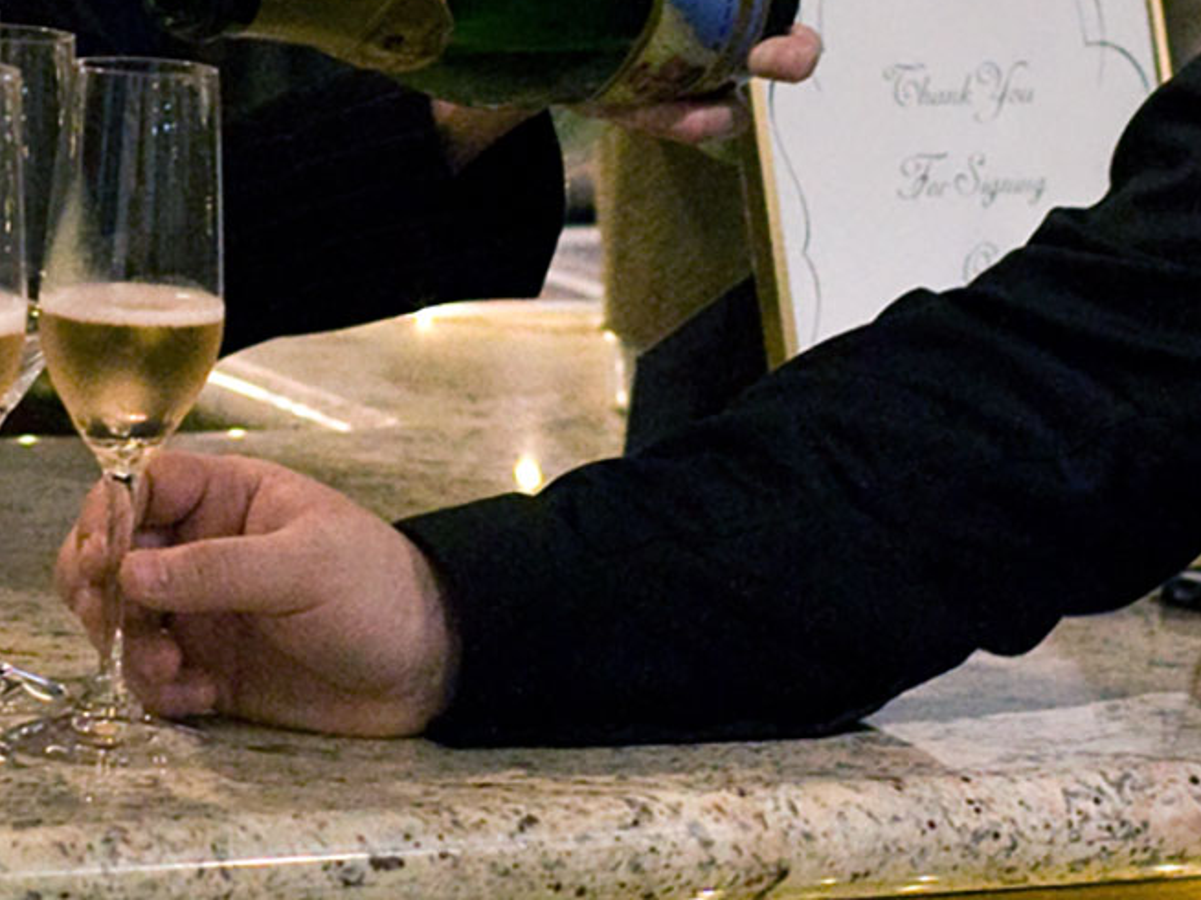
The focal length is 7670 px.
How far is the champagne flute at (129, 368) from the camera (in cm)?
252.4
